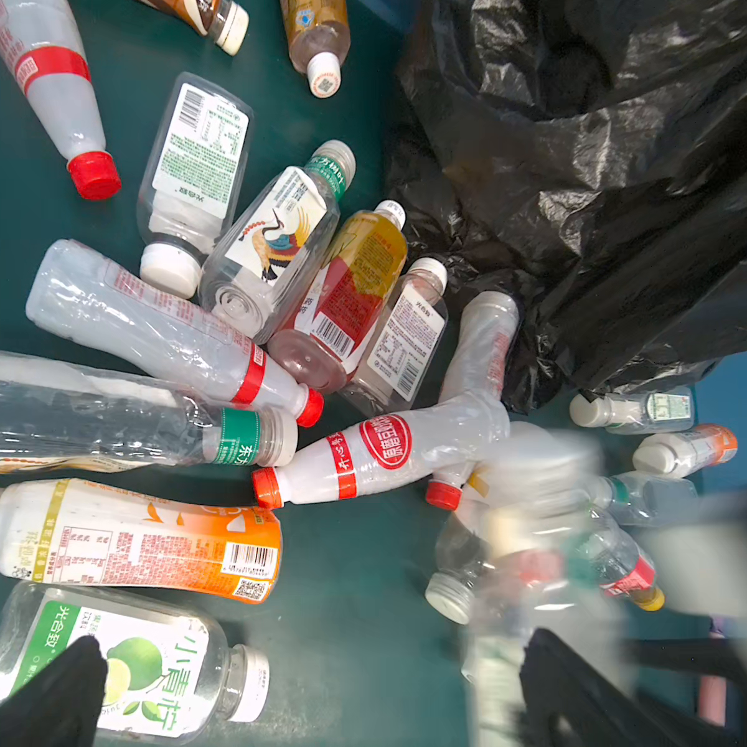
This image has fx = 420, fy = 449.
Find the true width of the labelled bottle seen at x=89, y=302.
1.9 in

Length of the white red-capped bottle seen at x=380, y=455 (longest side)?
8.1 in

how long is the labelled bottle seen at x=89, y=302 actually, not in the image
7.8 in

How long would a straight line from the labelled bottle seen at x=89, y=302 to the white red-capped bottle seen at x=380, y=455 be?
8.3 in

